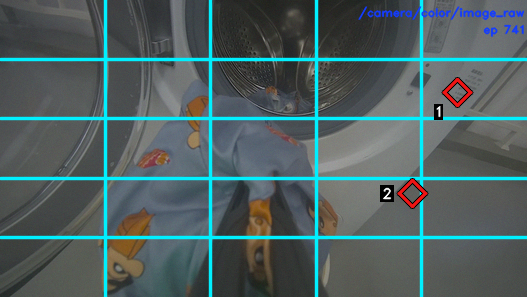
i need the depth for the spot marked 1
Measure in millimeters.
279 mm.

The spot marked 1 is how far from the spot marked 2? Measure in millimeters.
664 mm.

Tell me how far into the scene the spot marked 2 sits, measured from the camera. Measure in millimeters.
792 mm.

